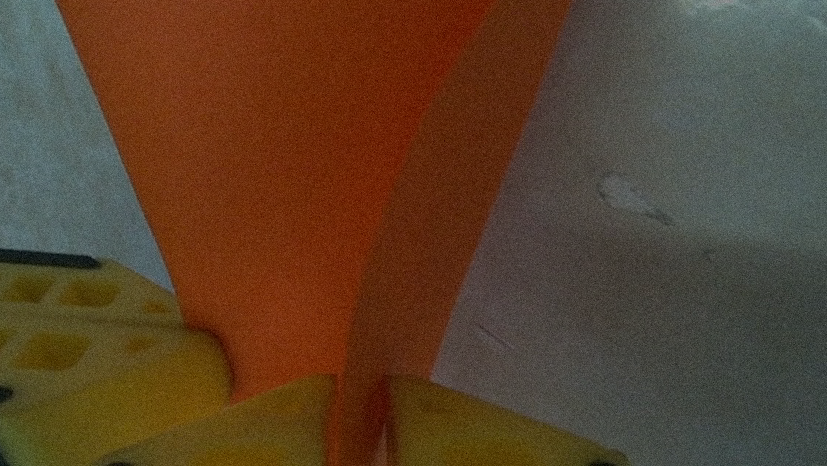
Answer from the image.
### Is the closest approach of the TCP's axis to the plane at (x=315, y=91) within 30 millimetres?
nope

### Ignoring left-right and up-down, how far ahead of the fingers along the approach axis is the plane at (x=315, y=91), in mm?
24

